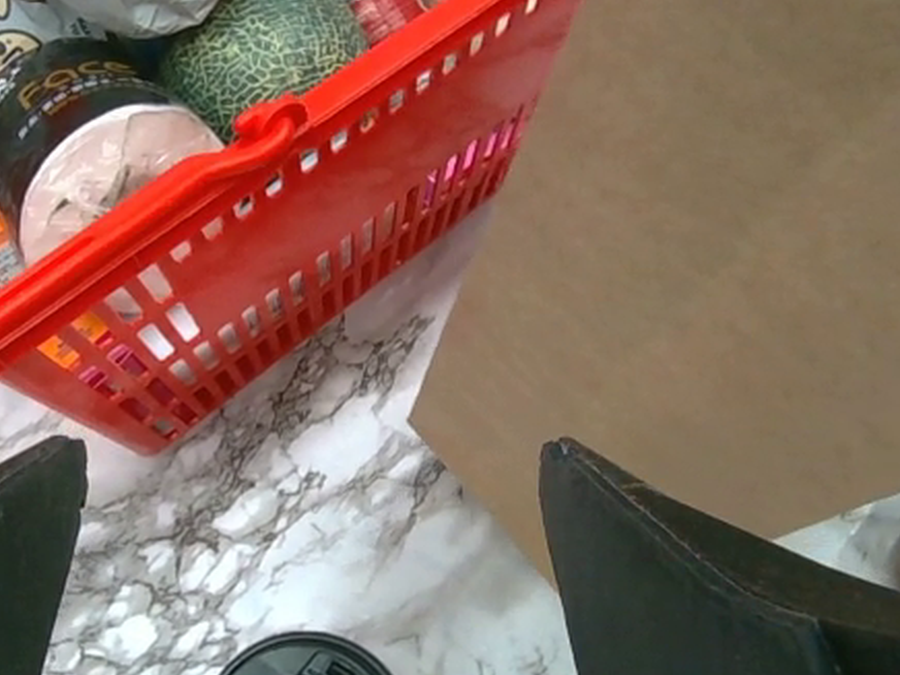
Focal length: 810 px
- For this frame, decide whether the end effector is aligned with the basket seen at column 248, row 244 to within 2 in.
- No
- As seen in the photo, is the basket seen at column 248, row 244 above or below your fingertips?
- In the photo, the basket seen at column 248, row 244 is above the fingertips.
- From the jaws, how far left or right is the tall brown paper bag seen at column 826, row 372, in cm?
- Probably 11.7 cm right.
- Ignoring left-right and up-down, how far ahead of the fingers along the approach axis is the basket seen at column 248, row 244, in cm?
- Around 18.0 cm forward.
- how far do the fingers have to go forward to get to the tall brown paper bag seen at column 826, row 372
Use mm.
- About 34 mm along the axis.
